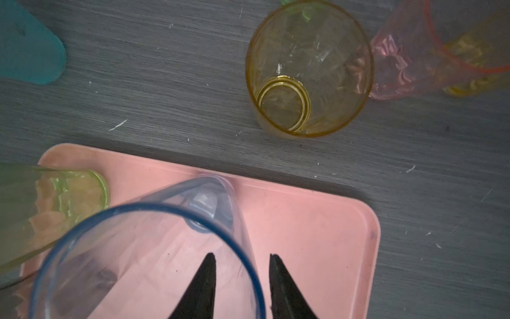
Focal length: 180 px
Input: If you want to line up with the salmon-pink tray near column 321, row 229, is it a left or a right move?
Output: Right, judging by the image.
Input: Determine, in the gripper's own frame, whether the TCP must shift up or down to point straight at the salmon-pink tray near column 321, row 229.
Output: Shift down.
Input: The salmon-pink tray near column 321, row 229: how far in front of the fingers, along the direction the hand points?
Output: 87 mm from the fingertips.
